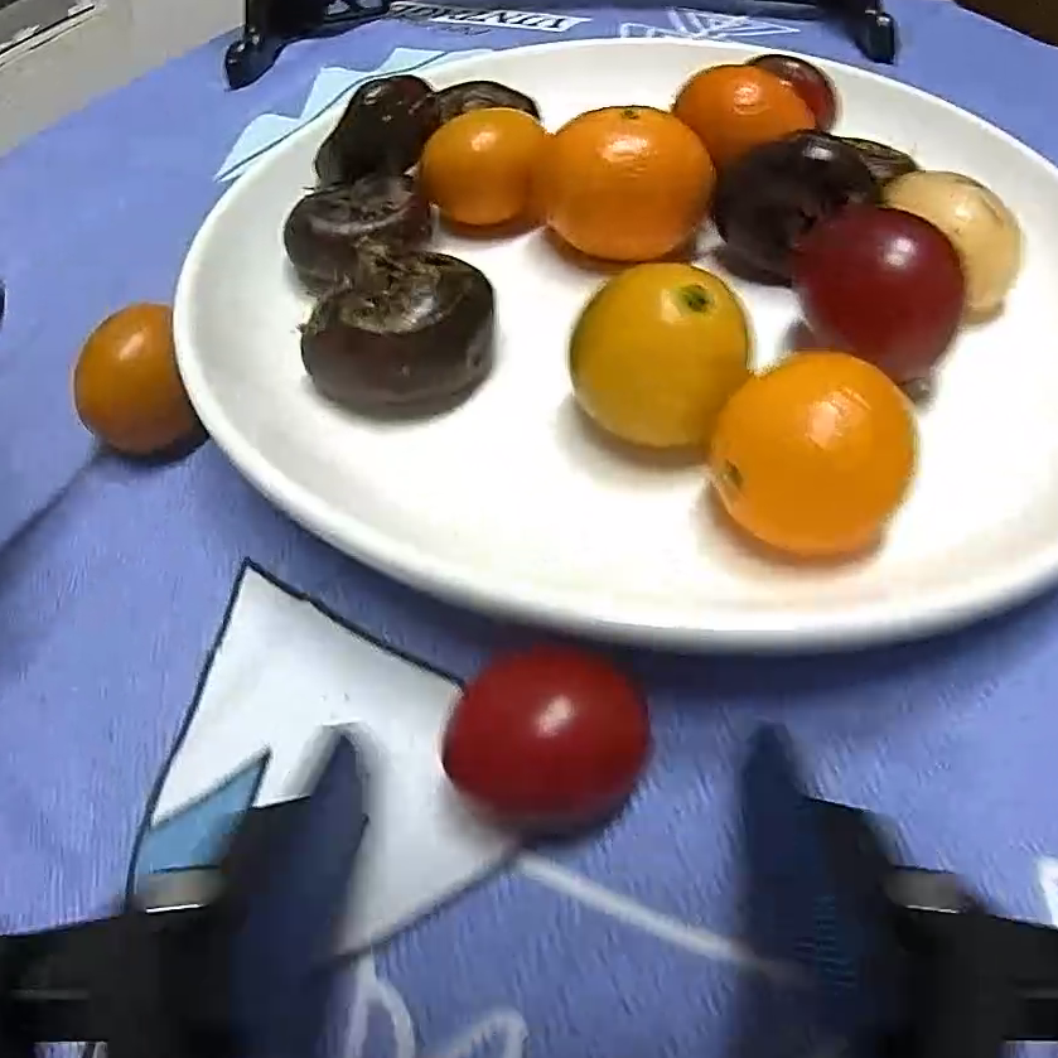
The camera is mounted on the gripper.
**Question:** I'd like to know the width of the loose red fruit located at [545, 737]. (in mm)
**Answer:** 28

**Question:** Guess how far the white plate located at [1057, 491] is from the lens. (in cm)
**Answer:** 13.0

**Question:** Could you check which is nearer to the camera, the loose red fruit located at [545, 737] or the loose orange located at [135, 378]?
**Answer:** loose red fruit

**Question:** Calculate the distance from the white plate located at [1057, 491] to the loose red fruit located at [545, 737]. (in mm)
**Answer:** 109

